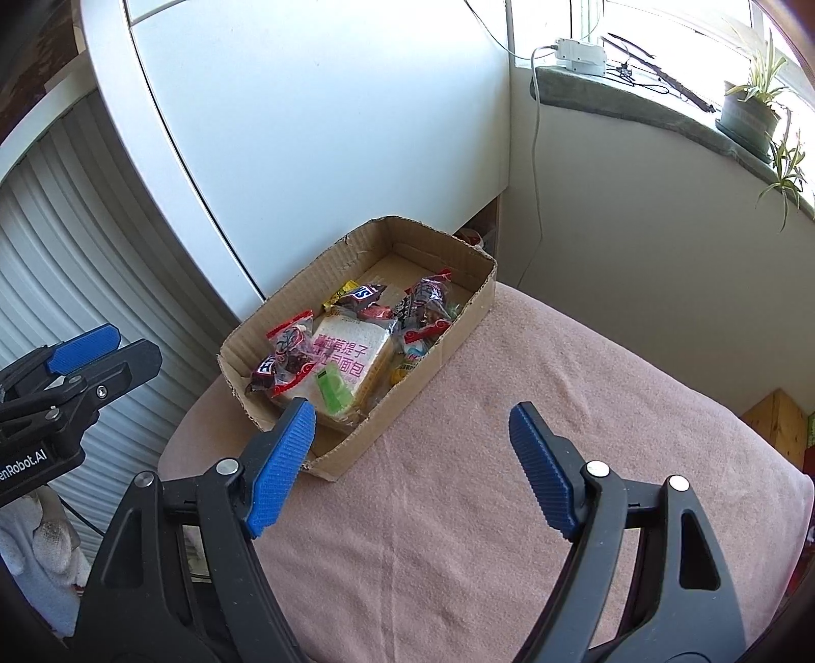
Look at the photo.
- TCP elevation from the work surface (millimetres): 149
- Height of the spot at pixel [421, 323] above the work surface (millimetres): 29
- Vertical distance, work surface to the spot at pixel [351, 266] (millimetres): 26
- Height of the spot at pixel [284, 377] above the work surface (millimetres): 55
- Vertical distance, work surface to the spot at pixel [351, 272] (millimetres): 19
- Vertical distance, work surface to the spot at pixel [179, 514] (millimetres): 208
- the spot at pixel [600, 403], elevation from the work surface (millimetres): 0
